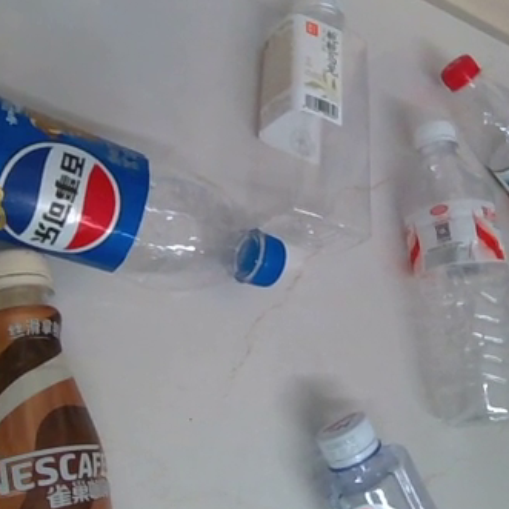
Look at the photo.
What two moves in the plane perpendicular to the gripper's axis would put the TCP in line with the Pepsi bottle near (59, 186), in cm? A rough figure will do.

left by 10 cm; down by 3 cm

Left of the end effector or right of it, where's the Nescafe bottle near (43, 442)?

left

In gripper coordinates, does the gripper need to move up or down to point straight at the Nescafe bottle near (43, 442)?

down

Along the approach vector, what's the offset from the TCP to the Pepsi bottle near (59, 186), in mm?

about 169 mm

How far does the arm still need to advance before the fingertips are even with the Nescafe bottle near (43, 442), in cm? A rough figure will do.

about 9 cm

